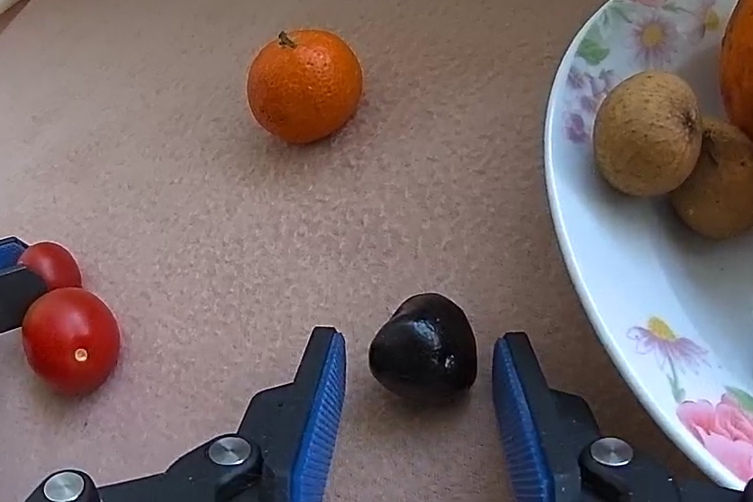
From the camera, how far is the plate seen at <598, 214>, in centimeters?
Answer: around 11.3 cm
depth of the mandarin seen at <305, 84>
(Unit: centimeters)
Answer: around 15.9 cm
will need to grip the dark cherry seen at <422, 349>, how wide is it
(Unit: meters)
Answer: around 0.023 m
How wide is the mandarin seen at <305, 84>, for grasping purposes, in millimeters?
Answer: around 37 mm
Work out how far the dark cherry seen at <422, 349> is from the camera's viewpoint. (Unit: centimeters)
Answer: around 11.3 cm
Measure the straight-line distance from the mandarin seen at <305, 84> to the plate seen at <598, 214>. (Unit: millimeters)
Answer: around 93 mm
